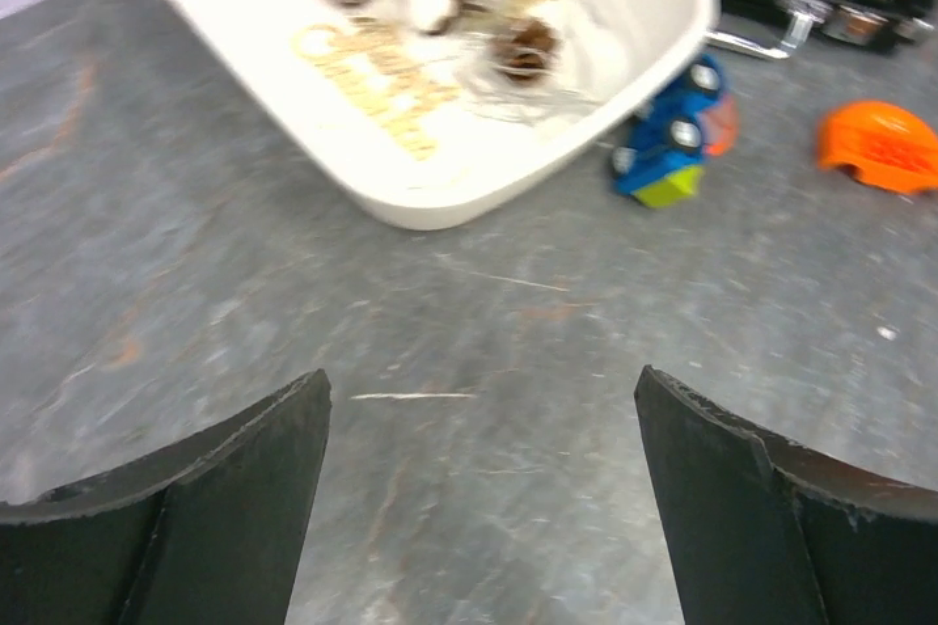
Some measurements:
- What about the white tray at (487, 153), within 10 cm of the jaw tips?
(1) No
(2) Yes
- 1
